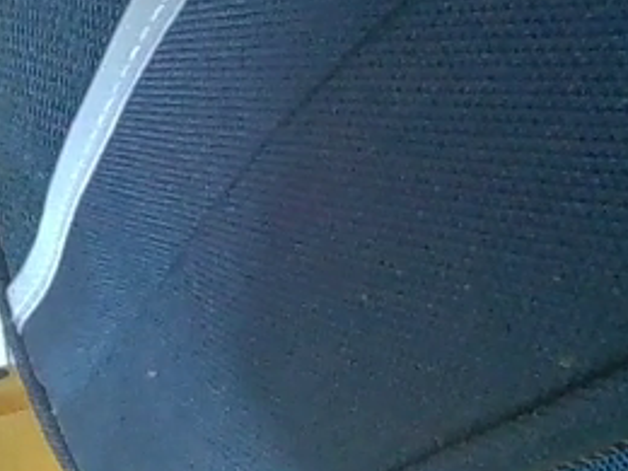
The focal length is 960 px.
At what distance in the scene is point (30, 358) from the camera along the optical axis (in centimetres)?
17.7

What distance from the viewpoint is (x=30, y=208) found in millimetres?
167

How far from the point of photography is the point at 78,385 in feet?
0.534

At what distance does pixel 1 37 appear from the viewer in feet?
0.546

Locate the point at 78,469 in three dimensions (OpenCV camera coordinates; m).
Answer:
(-0.042, 0.042, 0.170)

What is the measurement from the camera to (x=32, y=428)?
220mm

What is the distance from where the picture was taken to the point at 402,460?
0.345ft

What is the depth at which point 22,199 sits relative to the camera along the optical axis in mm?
170

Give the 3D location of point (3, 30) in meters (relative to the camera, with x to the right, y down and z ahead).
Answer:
(-0.055, -0.036, 0.165)

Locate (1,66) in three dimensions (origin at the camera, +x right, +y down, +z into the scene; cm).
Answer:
(-5.7, -3.1, 16.8)

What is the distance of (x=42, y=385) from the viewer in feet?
0.577

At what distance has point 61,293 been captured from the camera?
162 mm
